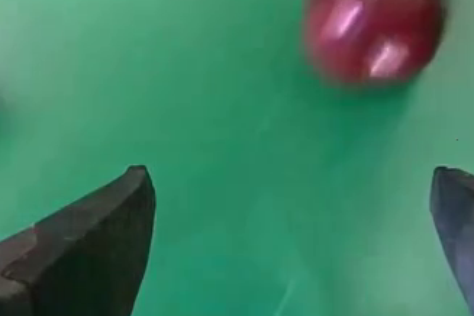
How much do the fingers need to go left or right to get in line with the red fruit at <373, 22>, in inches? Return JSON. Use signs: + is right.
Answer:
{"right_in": 1.6}
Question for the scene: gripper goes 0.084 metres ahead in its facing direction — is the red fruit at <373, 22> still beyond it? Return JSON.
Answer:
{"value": true}
